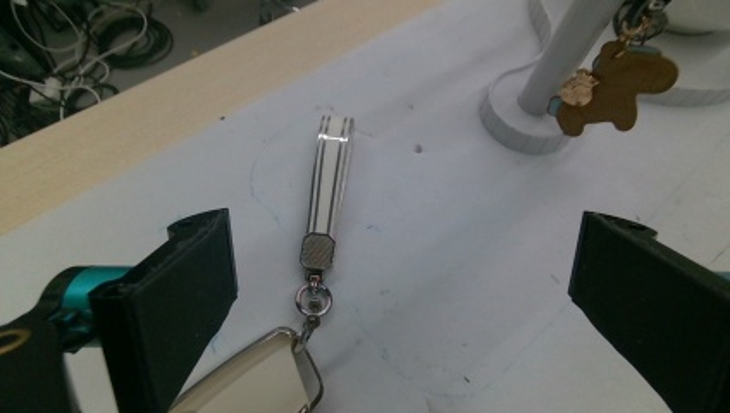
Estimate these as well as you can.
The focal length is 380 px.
the key fob @ <259, 382> depth estimate: 6 inches
front-most of the surface at <171, 160>, the surface at <494, 338>: the surface at <494, 338>
the surface at <252, 100> range from camera: 9 inches
